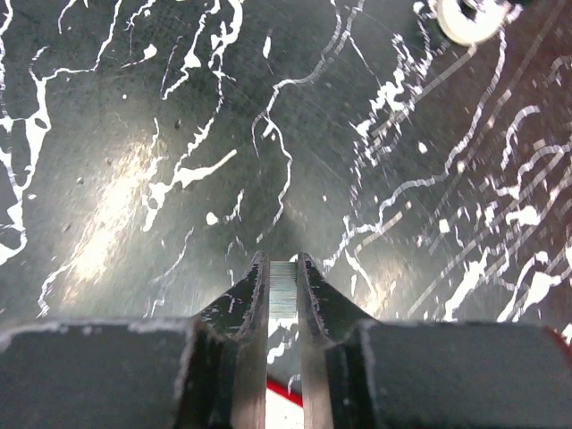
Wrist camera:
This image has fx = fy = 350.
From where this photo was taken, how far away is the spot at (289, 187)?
19.5 cm.
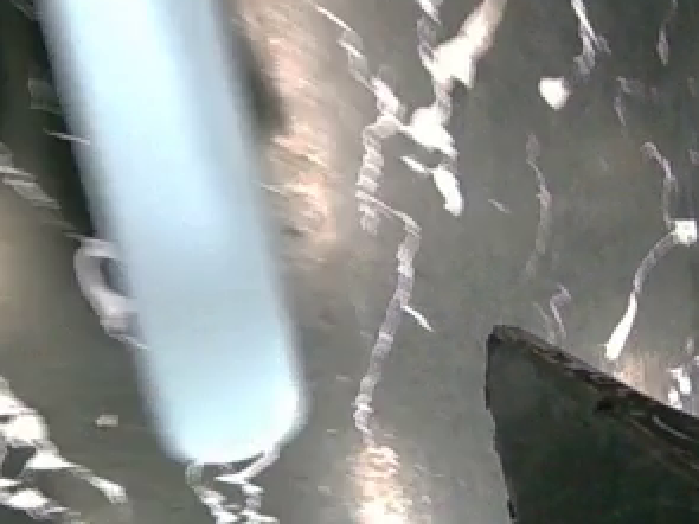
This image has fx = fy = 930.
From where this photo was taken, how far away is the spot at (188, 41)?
18.8 cm.
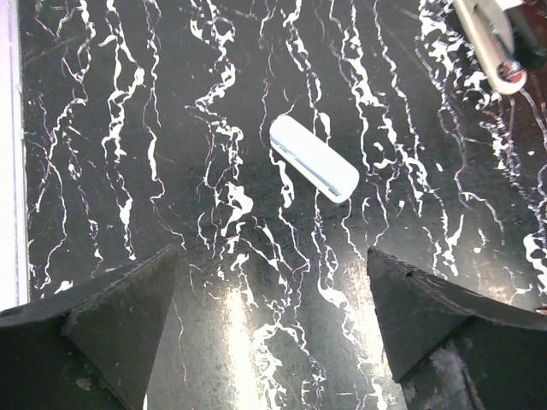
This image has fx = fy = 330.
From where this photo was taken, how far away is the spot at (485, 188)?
35.7 cm.
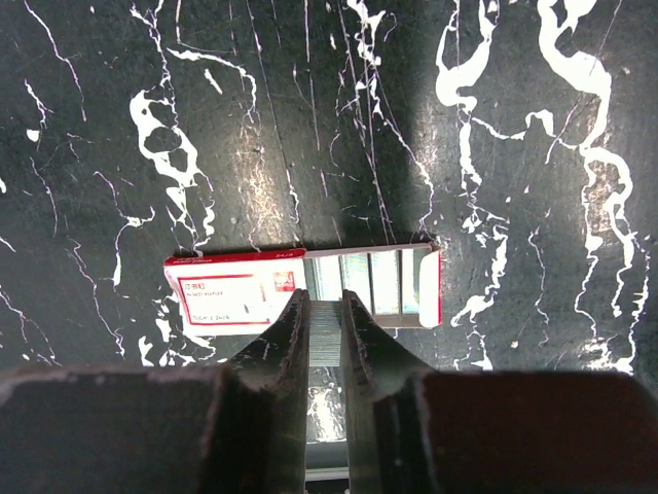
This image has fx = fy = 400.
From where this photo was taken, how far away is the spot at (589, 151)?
16.2 cm.
